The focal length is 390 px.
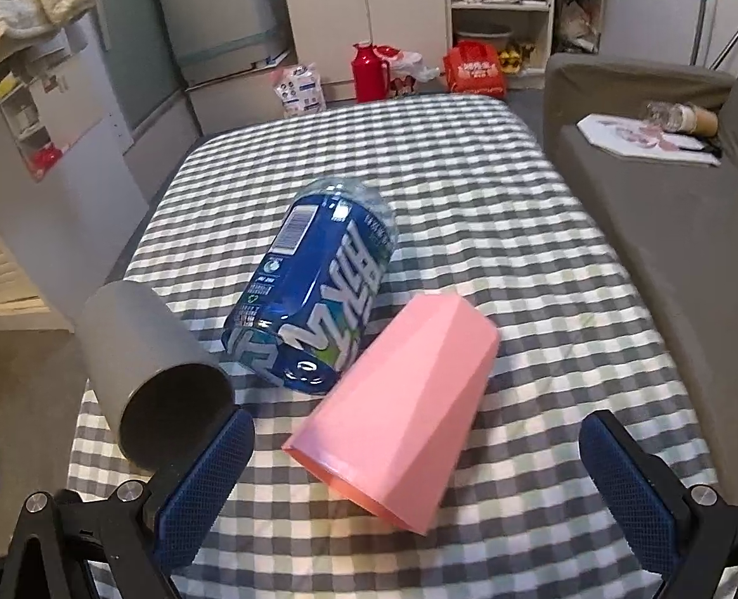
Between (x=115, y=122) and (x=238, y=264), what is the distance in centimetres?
141.9

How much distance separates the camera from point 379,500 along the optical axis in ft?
0.378

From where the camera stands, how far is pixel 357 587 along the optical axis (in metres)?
0.142

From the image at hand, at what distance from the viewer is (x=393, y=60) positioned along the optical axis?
128.5 centimetres

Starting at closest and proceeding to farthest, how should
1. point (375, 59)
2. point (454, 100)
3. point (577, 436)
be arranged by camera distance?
point (577, 436), point (454, 100), point (375, 59)

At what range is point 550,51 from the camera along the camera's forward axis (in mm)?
1479

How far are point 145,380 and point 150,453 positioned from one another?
0.180 ft

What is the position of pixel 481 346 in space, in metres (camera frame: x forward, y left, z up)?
(0.163, -0.048, -0.020)

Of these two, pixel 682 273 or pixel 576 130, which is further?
pixel 576 130

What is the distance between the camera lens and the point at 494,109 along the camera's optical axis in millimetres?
394

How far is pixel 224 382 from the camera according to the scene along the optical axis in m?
0.189

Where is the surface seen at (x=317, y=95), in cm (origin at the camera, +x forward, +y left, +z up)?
(156.4, 25.2, 89.9)

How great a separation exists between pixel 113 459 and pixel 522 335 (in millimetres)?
267

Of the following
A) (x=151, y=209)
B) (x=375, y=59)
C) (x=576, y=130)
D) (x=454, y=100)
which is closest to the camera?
(x=454, y=100)

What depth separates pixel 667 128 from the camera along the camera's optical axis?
688 millimetres

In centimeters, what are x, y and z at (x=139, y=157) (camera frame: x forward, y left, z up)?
(134.6, 96.9, 57.3)

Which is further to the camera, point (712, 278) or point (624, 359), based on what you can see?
point (712, 278)

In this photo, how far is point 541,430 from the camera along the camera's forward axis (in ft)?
0.564

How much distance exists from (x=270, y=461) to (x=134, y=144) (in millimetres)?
1609

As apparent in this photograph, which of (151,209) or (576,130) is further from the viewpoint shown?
(151,209)

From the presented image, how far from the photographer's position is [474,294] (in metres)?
0.232

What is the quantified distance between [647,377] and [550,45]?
1.948m

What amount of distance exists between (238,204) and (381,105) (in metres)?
0.217
